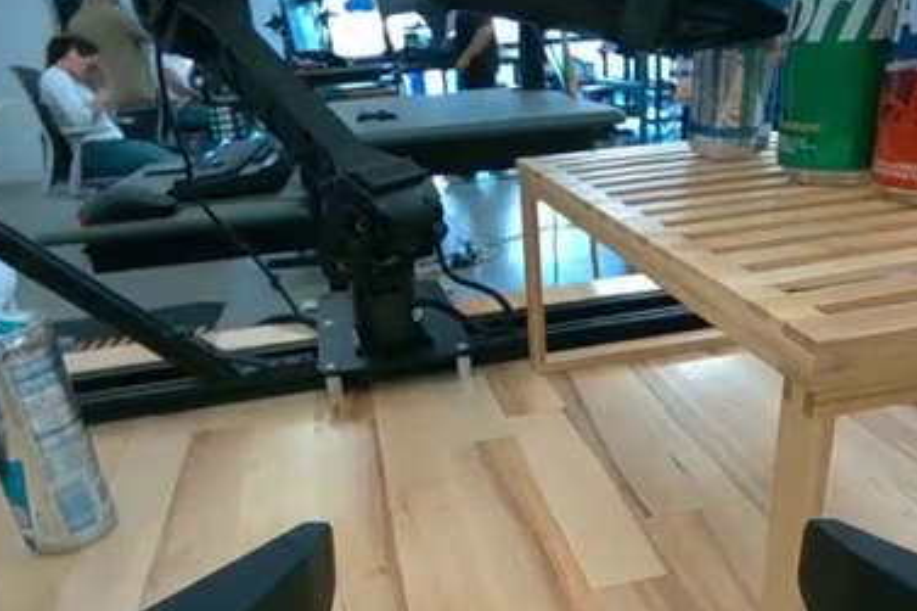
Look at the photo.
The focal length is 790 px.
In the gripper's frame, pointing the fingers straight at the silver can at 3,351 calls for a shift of 270 millimetres left and 58 millimetres down.
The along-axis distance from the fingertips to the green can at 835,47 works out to 339 millimetres.
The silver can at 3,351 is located 405 millimetres from the end effector's fingertips.
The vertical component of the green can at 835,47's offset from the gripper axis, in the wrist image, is 90 millimetres up.
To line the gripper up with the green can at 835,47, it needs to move 158 millimetres right.
